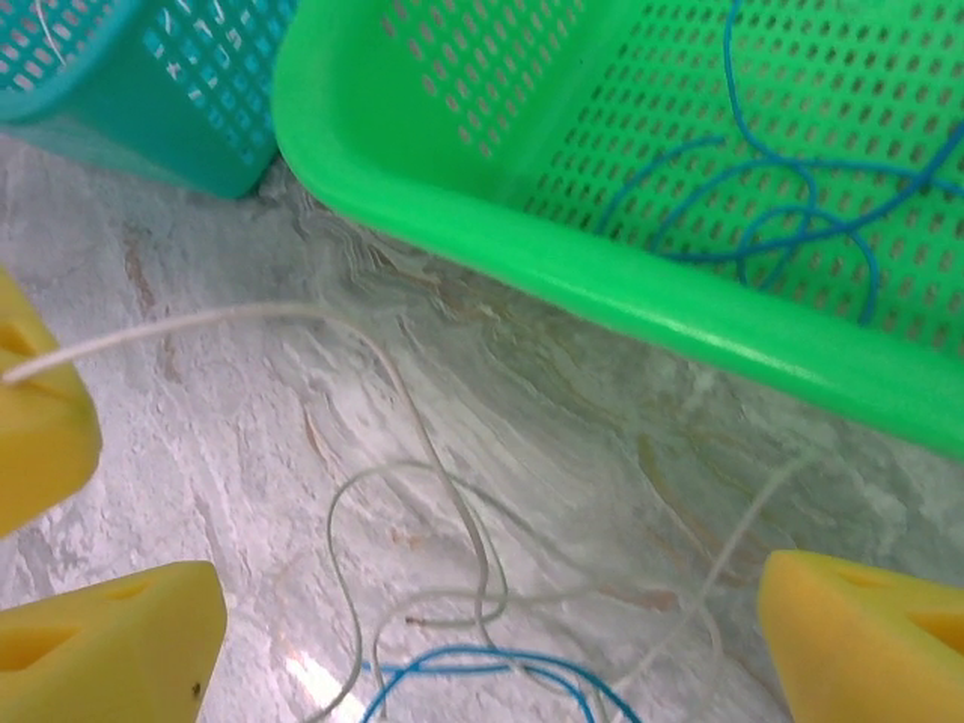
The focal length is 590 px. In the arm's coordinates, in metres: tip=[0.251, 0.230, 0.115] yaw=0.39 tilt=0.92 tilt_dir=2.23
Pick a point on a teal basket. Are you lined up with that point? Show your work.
Teal basket: pixel (152, 89)
Where the gripper would land if it went straight down: (598, 607)
Gap right in the image ≈ -0.139 m
Gap up in the image ≈ 0.183 m
Image right, in the arm's axes = (cos(yaw), sin(yaw)) = (cos(0.39), sin(0.39)) = (0.925, 0.380)
Image up, in the arm's axes = (-sin(yaw), cos(yaw)) = (-0.380, 0.925)
Move = gap right × image right + gap up × image up = -0.139 × (0.925, 0.380) + 0.183 × (-0.380, 0.925) = (-0.198, 0.116) m
New position = tip + move = (0.251, 0.230) + (-0.198, 0.116) = (0.053, 0.346) m
Distance to move = √((-0.198)² + 0.116²) = 0.229 m
Lined up (within 0.02 m)? 0.229 ≥ 0.02, so no
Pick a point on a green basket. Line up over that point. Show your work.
Green basket: pixel (476, 128)
Where the gripper would land if it went straight down: (598, 607)
Gap right in the image ≈ -0.025 m
Gap up in the image ≈ 0.170 m
Image right, in the arm's axes = (cos(yaw), sin(yaw)) = (cos(0.39), sin(0.39)) = (0.925, 0.380)
Image up, in the arm's axes = (-sin(yaw), cos(yaw)) = (-0.380, 0.925)
Move = gap right × image right + gap up × image up = -0.025 × (0.925, 0.380) + 0.170 × (-0.380, 0.925) = (-0.088, 0.148) m
New position = tip + move = (0.251, 0.230) + (-0.088, 0.148) = (0.163, 0.378) m
Distance to move = √((-0.088)² + 0.148²) = 0.172 m
Already lined up (within 0.02 m)? 0.172 ≥ 0.02, so no
